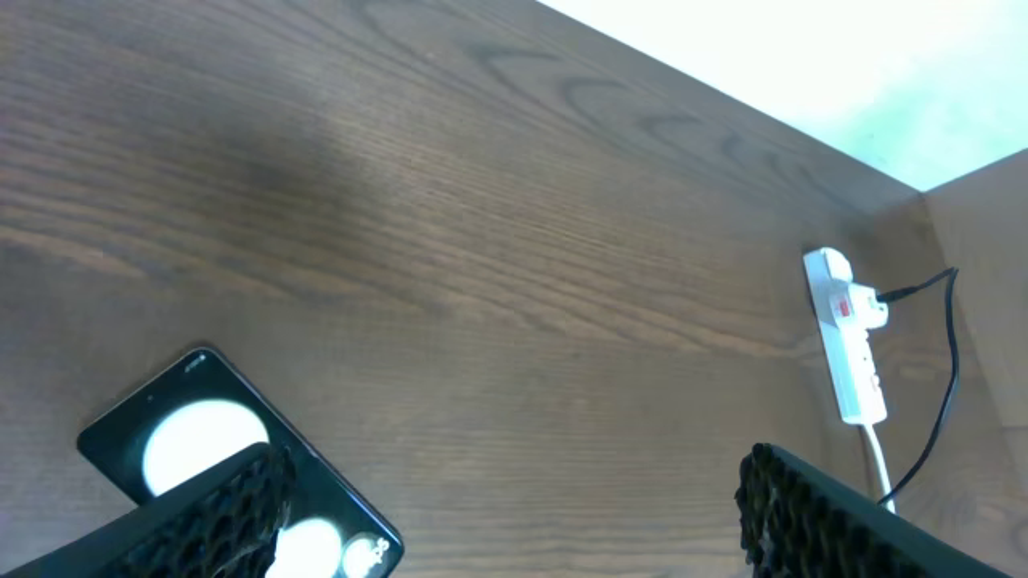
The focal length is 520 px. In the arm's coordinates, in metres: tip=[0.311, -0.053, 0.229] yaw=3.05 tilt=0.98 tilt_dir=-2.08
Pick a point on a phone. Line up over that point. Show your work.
Phone: pixel (201, 400)
Spot straight below the gripper: (289, 495)
Error right in the image: about -0.053 m
Error up in the image: about 0.044 m
Image right, in the arm's axes = (cos(yaw), sin(yaw)) = (cos(3.05), sin(3.05)) = (-0.996, 0.091)
Image up, in the arm's axes = (-sin(yaw), cos(yaw)) = (-0.091, -0.996)
Move = error right * image right + error up * image up = -0.053 * (-0.996, 0.091) + 0.044 * (-0.091, -0.996) = (0.049, -0.049) m
New position = tip + move = (0.311, -0.053) + (0.049, -0.049) = (0.360, -0.102) m
Length of the move = sqrt(0.049^2 + (-0.049)^2) = 0.069 m
Lined up already (within 0.02 m)? 0.069 >= 0.02, so no
